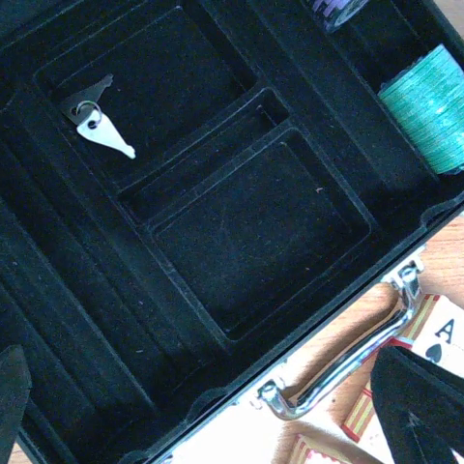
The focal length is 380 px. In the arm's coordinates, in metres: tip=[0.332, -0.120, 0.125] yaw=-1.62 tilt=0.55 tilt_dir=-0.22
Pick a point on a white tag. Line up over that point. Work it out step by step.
White tag: at (97, 125)
Where the gripper would land: (180, 322)
Offset right in the image ≈ -0.045 m
Offset up in the image ≈ 0.104 m
Image right, in the arm's axes = (cos(yaw), sin(yaw)) = (cos(-1.62), sin(-1.62)) = (-0.049, -0.999)
Image up, in the arm's axes = (-sin(yaw), cos(yaw)) = (0.999, -0.049)
Move = offset right × image right + offset up × image up = -0.045 × (-0.049, -0.999) + 0.104 × (0.999, -0.049) = (0.106, 0.040) m
New position = tip + move = (0.332, -0.120) + (0.106, 0.040) = (0.438, -0.080) m
Distance to move = √(0.106² + 0.040²) = 0.113 m
Already lined up (within 0.02 m)? 0.113 ≥ 0.02, so no
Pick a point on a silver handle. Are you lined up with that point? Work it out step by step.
Silver handle: at (356, 361)
Where the gripper would land: (180, 322)
Offset right in the image ≈ 0.094 m
Offset up in the image ≈ -0.022 m
Image right, in the arm's axes = (cos(yaw), sin(yaw)) = (cos(-1.62), sin(-1.62)) = (-0.049, -0.999)
Image up, in the arm's axes = (-sin(yaw), cos(yaw)) = (0.999, -0.049)
Move = offset right × image right + offset up × image up = 0.094 × (-0.049, -0.999) + (-0.022) × (0.999, -0.049) = (-0.027, -0.093) m
New position = tip + move = (0.332, -0.120) + (-0.027, -0.093) = (0.305, -0.213) m
Distance to move = √((-0.027)² + (-0.093)²) = 0.097 m
Lined up (within 0.02 m)? 0.097 ≥ 0.02, so no
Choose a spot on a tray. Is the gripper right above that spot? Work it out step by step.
Tray: at (259, 227)
Where the gripper would land: (180, 322)
Offset right in the image ≈ 0.043 m
Offset up in the image ≈ 0.049 m
Image right, in the arm's axes = (cos(yaw), sin(yaw)) = (cos(-1.62), sin(-1.62)) = (-0.049, -0.999)
Image up, in the arm's axes = (-sin(yaw), cos(yaw)) = (0.999, -0.049)
Move = offset right × image right + offset up × image up = 0.043 × (-0.049, -0.999) + 0.049 × (0.999, -0.049) = (0.047, -0.045) m
New position = tip + move = (0.332, -0.120) + (0.047, -0.045) = (0.379, -0.165) m
Distance to move = √(0.047² + (-0.045)²) = 0.065 m
Lined up (within 0.02 m)? 0.065 ≥ 0.02, so no
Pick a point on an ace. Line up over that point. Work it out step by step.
Ace: at (462, 346)
Where the gripper would land: (180, 322)
Offset right in the image ≈ 0.149 m
Offset up in the image ≈ -0.014 m
Image right, in the arm's axes = (cos(yaw), sin(yaw)) = (cos(-1.62), sin(-1.62)) = (-0.049, -0.999)
Image up, in the arm's axes = (-sin(yaw), cos(yaw)) = (0.999, -0.049)
Move = offset right × image right + offset up × image up = 0.149 × (-0.049, -0.999) + (-0.014) × (0.999, -0.049) = (-0.021, -0.148) m
New position = tip + move = (0.332, -0.120) + (-0.021, -0.148) = (0.311, -0.268) m
Distance to move = √((-0.021)² + (-0.148)²) = 0.149 m
Already lined up (within 0.02 m)? 0.149 ≥ 0.02, so no
